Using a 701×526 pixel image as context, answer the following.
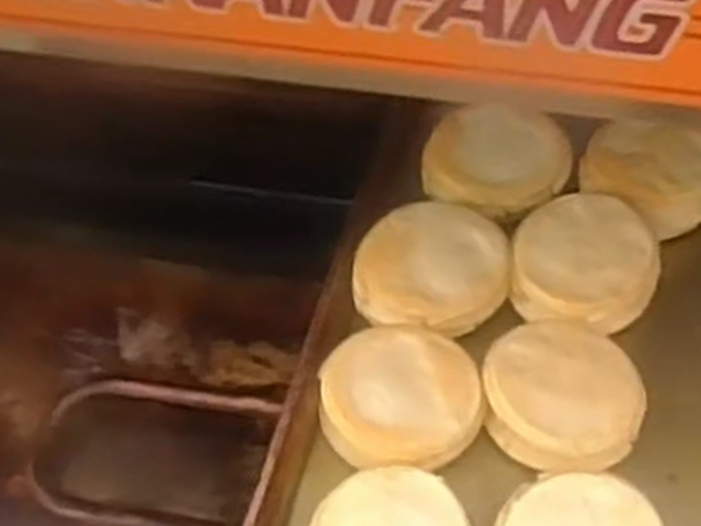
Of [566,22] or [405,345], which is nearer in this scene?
[566,22]

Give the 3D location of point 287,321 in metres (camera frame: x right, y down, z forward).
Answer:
(-0.045, 0.043, 0.836)

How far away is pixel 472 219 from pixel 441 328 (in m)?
0.083

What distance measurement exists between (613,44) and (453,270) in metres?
0.292

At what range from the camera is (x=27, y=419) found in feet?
2.636

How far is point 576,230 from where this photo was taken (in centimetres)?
80.1

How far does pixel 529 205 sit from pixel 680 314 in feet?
0.439

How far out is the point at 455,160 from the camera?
0.869 metres

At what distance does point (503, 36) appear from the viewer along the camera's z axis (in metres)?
0.538

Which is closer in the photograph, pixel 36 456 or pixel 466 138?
pixel 36 456

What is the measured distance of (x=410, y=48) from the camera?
1.830 feet

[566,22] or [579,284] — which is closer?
[566,22]

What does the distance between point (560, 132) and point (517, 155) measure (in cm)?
3.7

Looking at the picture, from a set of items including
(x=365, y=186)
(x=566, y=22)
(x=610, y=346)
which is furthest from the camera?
(x=365, y=186)

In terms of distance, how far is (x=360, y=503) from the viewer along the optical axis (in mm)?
693

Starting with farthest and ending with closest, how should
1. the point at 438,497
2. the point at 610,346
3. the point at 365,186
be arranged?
1. the point at 365,186
2. the point at 610,346
3. the point at 438,497

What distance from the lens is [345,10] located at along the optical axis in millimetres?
548

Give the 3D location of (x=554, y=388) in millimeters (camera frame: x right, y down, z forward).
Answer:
(131, 81, 742)

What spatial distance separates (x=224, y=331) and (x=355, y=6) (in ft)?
1.155

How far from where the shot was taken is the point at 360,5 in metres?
0.545

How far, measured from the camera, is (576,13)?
1.711 feet

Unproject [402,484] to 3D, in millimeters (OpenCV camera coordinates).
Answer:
(31, 134, 695)

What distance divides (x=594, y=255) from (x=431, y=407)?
0.157 meters
